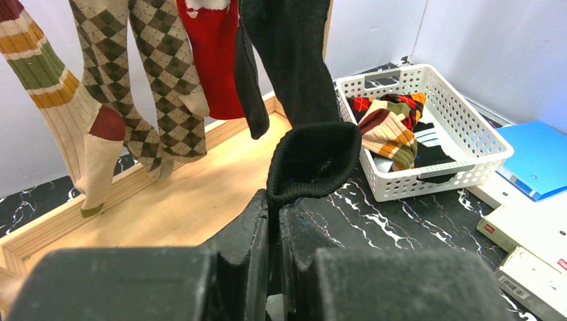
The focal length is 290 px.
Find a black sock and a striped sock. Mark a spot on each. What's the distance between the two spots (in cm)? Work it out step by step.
Black sock: at (249, 93), depth ≈ 37.5 cm
Striped sock: at (87, 127), depth ≈ 36.2 cm
Offset across the image ≈ 20.8 cm
Depth offset = 37.5 - 36.2 = 1.3 cm
Distance = √(offset across the image² + depth offset²) = √(20.8² + 1.3²) = 20.8 cm
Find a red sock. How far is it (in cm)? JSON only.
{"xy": [209, 16], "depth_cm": 33.5}
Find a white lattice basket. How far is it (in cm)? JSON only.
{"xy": [473, 137], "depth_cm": 50.9}
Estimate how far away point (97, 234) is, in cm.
47.3
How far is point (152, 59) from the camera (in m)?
0.371
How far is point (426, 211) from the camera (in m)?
0.484
